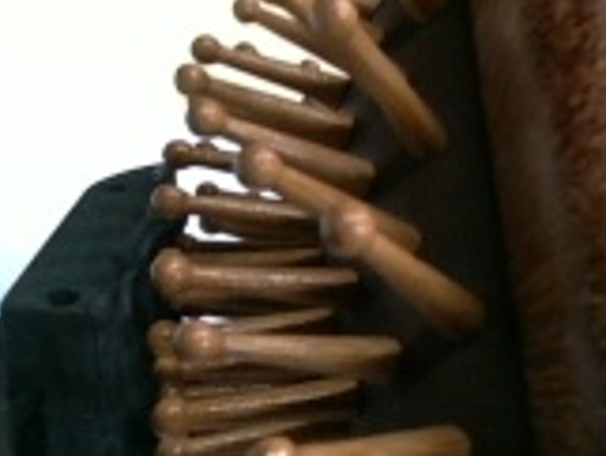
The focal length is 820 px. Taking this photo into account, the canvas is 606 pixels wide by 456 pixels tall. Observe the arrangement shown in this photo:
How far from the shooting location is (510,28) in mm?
57

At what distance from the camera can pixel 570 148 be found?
0.162 feet

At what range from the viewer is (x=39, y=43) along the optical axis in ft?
1.028

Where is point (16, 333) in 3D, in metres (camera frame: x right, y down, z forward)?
(-0.026, 0.010, 0.076)

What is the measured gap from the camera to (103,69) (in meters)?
0.327

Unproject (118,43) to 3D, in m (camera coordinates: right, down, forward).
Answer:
(-0.075, -0.076, 0.338)

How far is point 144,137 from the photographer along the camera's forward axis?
0.299 metres

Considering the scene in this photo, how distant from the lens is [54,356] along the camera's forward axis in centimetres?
7.6

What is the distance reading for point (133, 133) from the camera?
0.972ft

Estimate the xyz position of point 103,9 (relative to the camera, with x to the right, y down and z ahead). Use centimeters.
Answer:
(-8.3, -9.1, 34.2)

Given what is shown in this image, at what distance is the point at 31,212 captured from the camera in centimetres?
25.6

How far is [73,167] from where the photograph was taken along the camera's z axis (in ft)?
0.897
